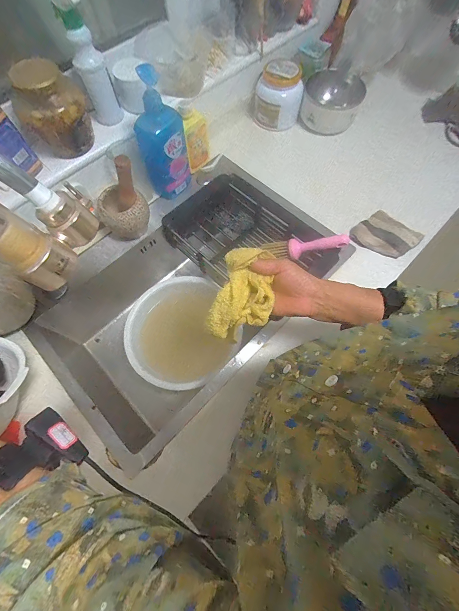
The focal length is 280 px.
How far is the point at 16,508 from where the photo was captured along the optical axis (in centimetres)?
21.1

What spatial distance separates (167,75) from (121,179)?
0.29 metres

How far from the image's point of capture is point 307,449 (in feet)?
0.67

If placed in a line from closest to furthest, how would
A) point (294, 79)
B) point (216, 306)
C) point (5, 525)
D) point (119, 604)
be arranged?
1. point (119, 604)
2. point (5, 525)
3. point (216, 306)
4. point (294, 79)

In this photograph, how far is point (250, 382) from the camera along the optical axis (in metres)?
0.52

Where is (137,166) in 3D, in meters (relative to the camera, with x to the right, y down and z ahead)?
(-0.213, -0.325, 0.642)

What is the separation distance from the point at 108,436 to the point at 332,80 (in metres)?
1.02

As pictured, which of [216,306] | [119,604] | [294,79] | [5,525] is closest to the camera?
[119,604]

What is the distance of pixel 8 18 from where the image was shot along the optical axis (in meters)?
0.53

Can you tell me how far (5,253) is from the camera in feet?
0.91

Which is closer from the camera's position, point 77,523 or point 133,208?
point 77,523

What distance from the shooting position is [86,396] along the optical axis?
0.52 metres

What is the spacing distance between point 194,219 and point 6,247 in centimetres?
51.9

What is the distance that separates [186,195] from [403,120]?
64.1cm

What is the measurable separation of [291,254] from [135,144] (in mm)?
420

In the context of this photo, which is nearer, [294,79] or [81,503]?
[81,503]

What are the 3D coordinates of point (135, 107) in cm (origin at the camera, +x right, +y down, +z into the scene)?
(-21.5, -45.5, 63.4)

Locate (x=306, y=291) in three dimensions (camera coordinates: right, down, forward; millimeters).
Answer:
(105, -19, 374)

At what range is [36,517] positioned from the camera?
21.2 cm

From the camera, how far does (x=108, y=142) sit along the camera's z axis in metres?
0.64

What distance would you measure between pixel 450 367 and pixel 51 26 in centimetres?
86.8

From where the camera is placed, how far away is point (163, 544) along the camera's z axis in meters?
0.20
